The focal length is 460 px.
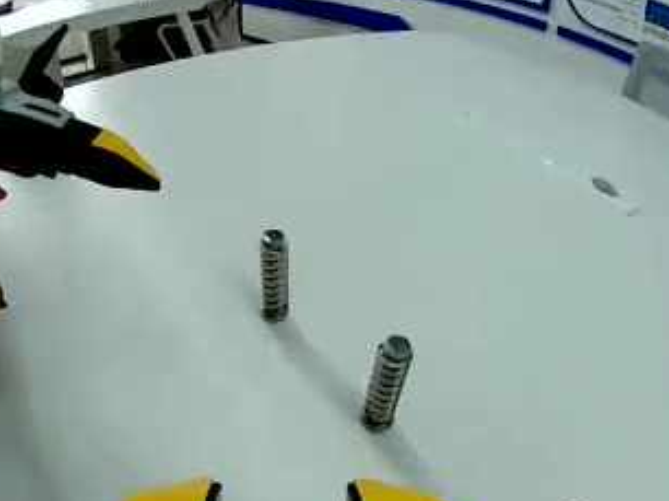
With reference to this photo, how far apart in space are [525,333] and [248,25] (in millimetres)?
4396

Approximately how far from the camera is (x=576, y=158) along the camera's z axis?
51.1 cm

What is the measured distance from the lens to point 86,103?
0.572 m

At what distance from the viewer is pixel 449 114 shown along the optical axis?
574 mm

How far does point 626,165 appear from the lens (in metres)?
0.521

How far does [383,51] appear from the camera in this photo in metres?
0.852

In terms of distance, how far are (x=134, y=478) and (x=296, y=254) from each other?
185mm

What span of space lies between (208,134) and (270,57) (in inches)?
13.73

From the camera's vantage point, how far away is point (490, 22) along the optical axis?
2.194 metres

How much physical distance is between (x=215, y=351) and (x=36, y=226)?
0.711ft

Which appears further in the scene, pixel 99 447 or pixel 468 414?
pixel 468 414

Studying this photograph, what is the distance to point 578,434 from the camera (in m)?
0.214

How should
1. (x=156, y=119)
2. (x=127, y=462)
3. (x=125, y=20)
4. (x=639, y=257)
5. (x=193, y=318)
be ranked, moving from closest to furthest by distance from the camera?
(x=127, y=462) < (x=193, y=318) < (x=639, y=257) < (x=156, y=119) < (x=125, y=20)

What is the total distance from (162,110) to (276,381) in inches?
17.19

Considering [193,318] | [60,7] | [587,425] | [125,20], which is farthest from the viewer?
[60,7]

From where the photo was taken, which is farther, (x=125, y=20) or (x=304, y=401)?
(x=125, y=20)

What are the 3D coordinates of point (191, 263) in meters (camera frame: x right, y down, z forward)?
(-0.098, 0.009, 0.306)

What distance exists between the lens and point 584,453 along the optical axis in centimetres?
20.4

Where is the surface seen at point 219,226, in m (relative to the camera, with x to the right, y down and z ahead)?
(-0.087, -0.019, 0.343)

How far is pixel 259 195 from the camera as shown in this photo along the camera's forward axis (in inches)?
14.95

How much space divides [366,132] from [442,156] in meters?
0.091

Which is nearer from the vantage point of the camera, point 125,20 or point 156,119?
point 156,119

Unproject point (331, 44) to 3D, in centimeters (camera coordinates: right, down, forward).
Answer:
(0.1, -41.2, 86.4)
